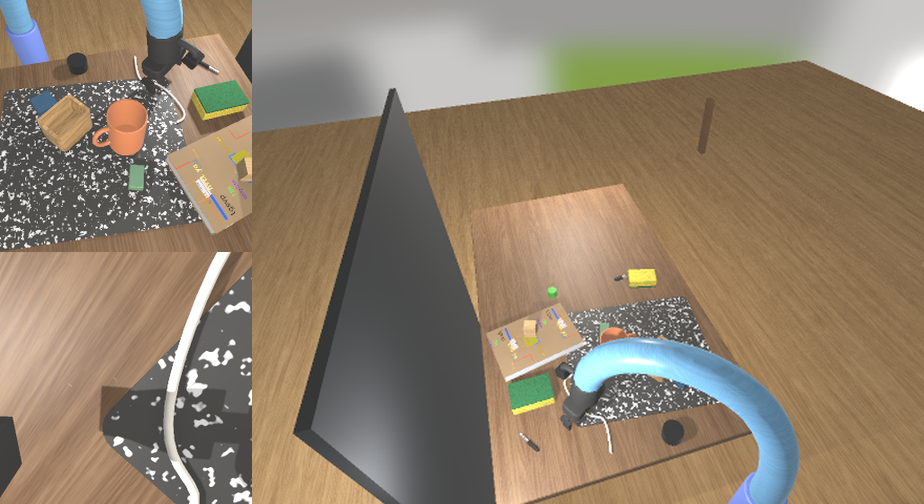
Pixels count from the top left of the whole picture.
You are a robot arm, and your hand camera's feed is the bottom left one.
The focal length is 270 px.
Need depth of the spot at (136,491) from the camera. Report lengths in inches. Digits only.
6.1
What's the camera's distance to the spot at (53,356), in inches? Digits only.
5.6
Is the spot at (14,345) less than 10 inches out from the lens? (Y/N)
Y
